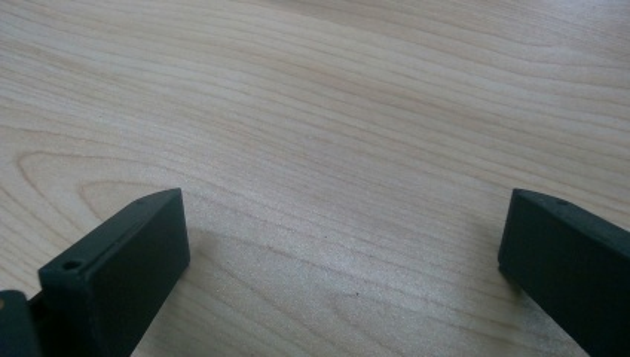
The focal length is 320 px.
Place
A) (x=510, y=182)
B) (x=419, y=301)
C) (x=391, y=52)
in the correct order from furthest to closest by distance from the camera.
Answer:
1. (x=391, y=52)
2. (x=510, y=182)
3. (x=419, y=301)

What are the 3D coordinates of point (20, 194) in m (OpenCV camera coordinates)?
(-0.099, 0.005, 0.108)

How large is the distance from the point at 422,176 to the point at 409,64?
0.06 meters

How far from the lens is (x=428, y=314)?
9.5cm

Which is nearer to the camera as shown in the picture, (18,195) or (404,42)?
(18,195)

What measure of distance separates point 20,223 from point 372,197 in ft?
0.38

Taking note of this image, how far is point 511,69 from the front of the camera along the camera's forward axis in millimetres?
146

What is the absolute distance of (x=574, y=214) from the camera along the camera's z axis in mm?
69

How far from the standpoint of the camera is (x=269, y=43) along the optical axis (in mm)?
149

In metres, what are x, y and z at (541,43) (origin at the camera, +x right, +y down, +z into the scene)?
(0.109, -0.065, 0.153)

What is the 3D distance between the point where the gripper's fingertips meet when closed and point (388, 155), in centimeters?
2.7

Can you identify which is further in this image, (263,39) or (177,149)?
(263,39)

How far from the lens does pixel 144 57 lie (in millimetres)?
143

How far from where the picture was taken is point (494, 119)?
0.432 ft

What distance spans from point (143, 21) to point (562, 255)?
18.6 centimetres

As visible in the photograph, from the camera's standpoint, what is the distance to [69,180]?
0.11 m

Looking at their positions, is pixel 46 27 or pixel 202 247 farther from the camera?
pixel 46 27

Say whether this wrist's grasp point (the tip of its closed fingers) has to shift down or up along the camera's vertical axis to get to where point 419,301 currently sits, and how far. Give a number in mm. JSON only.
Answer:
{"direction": "down", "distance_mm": 28}

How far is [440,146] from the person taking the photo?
0.407 feet

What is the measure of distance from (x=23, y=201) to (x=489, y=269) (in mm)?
155

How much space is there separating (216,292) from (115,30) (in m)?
0.14

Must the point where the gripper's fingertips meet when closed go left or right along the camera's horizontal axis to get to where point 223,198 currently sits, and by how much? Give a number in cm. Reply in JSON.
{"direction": "left", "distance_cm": 4.0}

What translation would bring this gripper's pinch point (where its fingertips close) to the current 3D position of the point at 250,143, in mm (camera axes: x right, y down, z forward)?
(-33, -22, 9)

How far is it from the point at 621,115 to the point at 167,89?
187 millimetres

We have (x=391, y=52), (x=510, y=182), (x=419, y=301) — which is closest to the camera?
(x=419, y=301)

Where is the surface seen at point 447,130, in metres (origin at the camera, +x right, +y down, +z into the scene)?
(0.054, -0.020, 0.128)

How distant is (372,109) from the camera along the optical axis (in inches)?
5.18
